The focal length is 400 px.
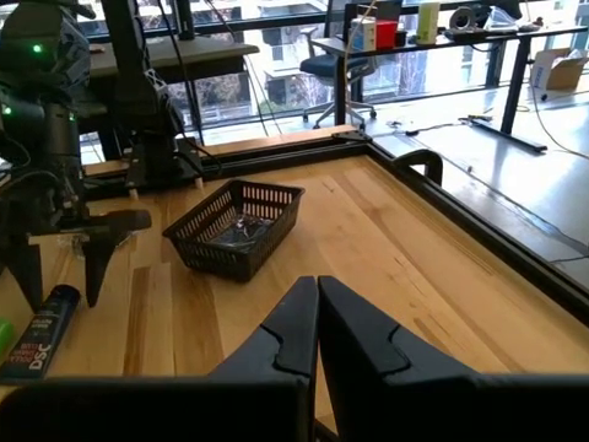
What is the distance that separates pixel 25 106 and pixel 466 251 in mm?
477

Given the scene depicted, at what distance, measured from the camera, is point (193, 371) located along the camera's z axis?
1.109ft

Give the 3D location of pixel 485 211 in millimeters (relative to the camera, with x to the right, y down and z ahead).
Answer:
(1016, -49, 2140)

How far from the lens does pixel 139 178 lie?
65.0 centimetres

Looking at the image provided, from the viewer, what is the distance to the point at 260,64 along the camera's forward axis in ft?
11.256

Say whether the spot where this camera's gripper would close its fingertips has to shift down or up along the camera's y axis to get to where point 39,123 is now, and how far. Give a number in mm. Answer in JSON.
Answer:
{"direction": "up", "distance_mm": 109}

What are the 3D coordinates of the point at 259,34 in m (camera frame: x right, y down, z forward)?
(-0.294, -1.559, 3.321)

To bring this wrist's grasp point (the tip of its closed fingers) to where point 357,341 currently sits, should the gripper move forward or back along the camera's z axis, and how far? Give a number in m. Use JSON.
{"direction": "back", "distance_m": 0.041}

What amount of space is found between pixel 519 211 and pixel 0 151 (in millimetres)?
2296

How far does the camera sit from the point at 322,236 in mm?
512

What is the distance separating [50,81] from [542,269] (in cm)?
51.1

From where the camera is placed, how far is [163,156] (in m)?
0.650

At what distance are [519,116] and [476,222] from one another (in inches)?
137.68

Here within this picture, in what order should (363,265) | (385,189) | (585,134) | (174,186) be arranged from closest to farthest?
(363,265) < (385,189) < (174,186) < (585,134)

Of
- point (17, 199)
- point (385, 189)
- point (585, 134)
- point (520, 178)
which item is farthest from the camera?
point (585, 134)

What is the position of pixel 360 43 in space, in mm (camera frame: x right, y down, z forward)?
(353, -956, 2148)

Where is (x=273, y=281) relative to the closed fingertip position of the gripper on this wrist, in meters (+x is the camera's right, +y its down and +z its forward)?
(-0.031, 0.048, 0.328)

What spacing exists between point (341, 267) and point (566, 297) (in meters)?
0.218

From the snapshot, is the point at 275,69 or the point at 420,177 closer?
the point at 420,177

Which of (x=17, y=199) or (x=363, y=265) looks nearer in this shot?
(x=17, y=199)

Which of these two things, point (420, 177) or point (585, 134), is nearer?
point (420, 177)

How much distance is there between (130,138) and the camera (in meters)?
0.637

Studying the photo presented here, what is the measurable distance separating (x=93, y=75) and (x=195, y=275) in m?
0.711

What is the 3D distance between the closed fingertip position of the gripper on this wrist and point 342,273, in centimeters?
34.1

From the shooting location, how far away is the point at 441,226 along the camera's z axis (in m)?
0.517

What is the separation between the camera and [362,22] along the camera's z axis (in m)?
2.091

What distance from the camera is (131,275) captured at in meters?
0.460
